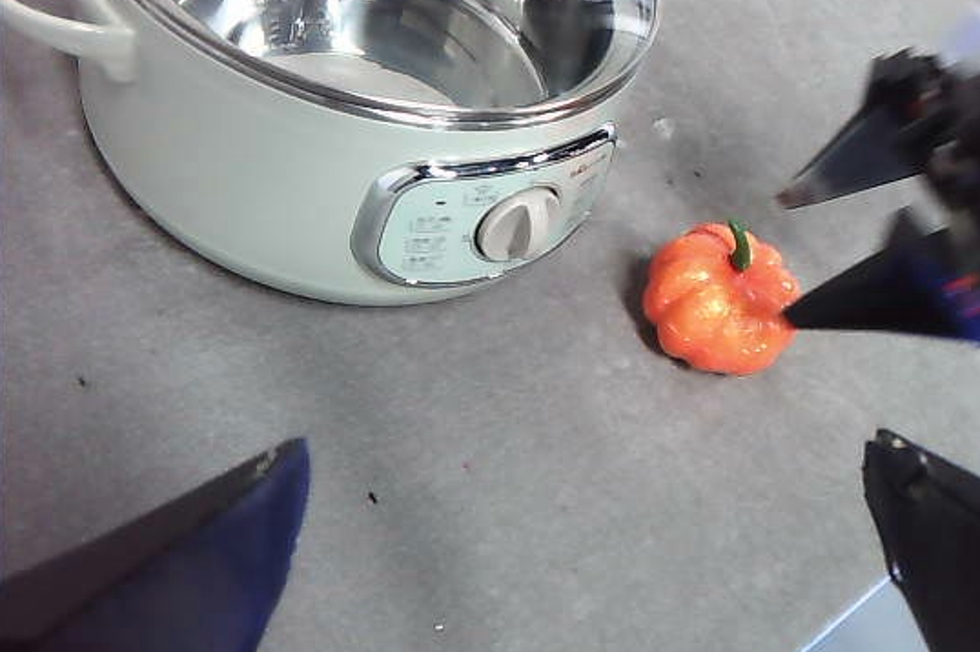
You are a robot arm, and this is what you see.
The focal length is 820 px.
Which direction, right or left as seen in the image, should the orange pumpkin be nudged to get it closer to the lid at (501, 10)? left
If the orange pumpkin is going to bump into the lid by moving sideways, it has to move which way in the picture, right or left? left
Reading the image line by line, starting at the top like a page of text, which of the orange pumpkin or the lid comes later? the orange pumpkin
